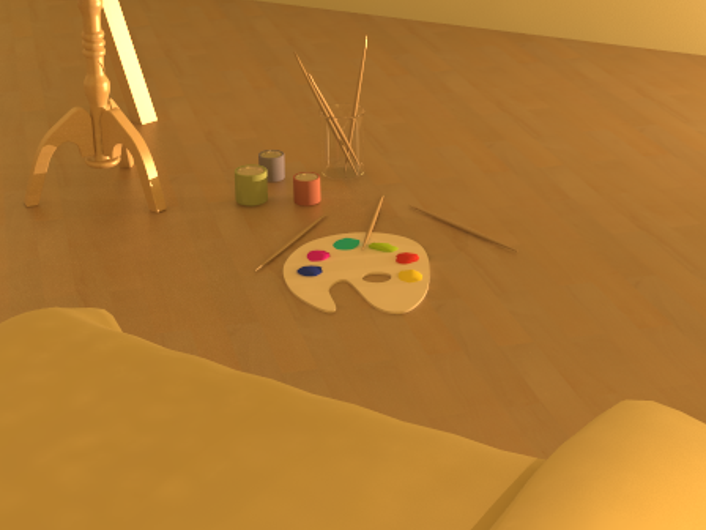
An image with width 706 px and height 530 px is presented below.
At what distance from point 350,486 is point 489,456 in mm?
145

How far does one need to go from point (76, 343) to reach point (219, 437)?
0.27 metres

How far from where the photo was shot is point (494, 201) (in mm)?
3132

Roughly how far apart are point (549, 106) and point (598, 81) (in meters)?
0.26

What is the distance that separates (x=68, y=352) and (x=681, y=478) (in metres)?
0.69

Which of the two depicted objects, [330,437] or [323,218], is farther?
[323,218]

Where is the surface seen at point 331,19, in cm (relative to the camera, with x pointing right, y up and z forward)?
(-7, 80, 457)

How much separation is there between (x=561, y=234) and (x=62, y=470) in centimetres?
175

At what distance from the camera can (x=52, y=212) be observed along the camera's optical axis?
122 inches

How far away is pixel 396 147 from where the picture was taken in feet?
11.3

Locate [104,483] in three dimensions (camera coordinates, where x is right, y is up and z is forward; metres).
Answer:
(-0.24, -0.21, 1.37)

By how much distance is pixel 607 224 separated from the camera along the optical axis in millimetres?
3008

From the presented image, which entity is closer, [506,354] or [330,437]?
[330,437]

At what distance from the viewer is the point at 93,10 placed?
299 cm

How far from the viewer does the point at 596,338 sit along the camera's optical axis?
8.37 feet

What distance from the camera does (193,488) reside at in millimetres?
1366

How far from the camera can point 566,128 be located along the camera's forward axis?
3.56 metres

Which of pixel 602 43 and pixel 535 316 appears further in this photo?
pixel 602 43

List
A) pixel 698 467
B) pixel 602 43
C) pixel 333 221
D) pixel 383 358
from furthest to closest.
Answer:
pixel 602 43
pixel 333 221
pixel 383 358
pixel 698 467

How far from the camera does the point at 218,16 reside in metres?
4.64

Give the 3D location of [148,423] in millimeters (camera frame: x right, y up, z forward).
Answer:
(-214, -166, 1472)

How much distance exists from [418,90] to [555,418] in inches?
67.7

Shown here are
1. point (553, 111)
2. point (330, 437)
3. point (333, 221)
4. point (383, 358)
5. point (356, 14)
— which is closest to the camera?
point (330, 437)
